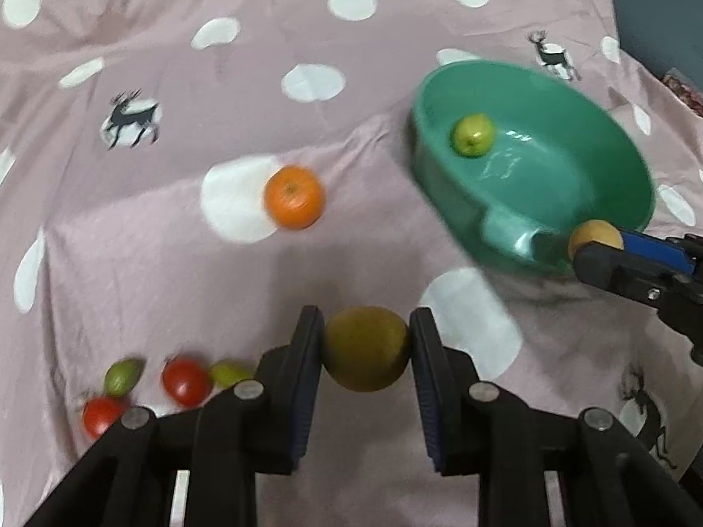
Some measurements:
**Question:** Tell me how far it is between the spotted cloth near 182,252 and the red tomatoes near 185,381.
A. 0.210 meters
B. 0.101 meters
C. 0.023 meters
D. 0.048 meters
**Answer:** B.

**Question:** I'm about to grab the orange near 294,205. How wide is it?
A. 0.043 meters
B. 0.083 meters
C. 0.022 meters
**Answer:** A.

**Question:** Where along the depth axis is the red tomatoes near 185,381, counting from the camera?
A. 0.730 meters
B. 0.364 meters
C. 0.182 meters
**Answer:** C.

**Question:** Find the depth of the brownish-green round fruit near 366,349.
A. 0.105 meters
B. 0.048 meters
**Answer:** A.

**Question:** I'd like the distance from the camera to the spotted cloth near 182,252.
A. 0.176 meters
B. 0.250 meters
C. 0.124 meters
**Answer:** B.

